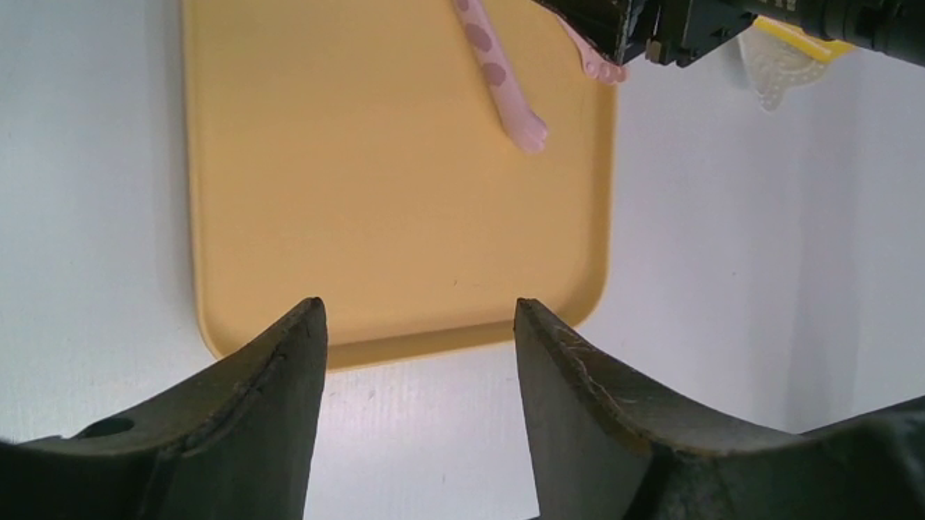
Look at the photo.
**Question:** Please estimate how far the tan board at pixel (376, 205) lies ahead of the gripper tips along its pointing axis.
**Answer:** 11.1 cm.

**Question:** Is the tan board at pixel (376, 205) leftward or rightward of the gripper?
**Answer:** Left.

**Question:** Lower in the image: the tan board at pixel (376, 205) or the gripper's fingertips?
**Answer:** The gripper's fingertips.

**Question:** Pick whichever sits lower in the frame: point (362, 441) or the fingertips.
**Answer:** Point (362, 441).

